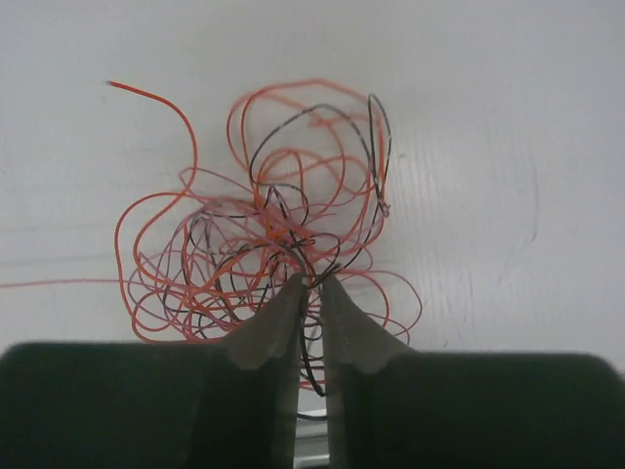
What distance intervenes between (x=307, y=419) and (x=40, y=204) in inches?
10.31

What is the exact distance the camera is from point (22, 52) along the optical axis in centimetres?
26.6

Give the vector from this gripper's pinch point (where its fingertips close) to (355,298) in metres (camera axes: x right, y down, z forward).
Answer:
(0.032, 0.025, 0.129)

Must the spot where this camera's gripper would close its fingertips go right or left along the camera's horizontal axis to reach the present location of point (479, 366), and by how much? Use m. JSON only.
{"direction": "right", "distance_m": 0.016}

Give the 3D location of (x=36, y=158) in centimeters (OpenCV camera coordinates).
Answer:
(-20.4, -6.0, 27.7)

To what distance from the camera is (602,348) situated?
272mm

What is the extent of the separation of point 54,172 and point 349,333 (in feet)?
0.934

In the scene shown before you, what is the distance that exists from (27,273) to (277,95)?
237 millimetres

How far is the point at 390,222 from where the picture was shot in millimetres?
266

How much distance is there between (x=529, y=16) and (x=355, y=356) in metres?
0.265

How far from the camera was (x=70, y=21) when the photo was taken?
0.259 metres

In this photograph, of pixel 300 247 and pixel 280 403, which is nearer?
pixel 280 403

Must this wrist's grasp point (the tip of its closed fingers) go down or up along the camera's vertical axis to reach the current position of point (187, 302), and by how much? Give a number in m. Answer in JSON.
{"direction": "down", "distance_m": 0.030}

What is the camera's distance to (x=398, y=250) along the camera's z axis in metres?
0.269

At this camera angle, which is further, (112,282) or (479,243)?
(112,282)

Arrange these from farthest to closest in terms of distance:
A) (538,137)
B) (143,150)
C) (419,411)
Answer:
(143,150), (538,137), (419,411)

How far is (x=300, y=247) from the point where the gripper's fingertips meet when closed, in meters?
0.124

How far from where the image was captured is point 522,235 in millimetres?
261

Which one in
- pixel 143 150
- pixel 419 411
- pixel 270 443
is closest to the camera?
pixel 419 411

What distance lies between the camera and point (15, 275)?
0.295 meters

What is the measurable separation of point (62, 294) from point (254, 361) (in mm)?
294

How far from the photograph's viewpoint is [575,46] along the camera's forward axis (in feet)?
0.783

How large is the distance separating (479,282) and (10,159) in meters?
0.354

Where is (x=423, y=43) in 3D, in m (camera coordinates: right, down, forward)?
(0.071, -0.127, 0.245)

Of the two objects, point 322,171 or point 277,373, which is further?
point 322,171

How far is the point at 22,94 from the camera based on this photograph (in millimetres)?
271

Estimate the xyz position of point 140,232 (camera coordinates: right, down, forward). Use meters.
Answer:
(-0.128, -0.006, 0.281)
